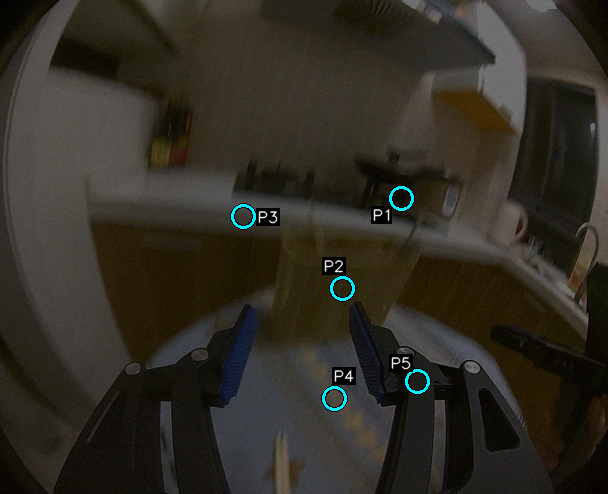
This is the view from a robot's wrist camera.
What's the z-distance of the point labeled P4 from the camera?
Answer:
9.6 inches
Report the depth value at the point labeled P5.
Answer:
2.4 inches
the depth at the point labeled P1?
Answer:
32.9 inches
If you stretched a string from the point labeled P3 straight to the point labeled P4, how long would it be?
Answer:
14.4 inches
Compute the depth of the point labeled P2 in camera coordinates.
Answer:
11.0 inches
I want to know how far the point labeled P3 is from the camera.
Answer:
18.0 inches
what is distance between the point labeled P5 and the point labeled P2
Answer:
8.6 inches
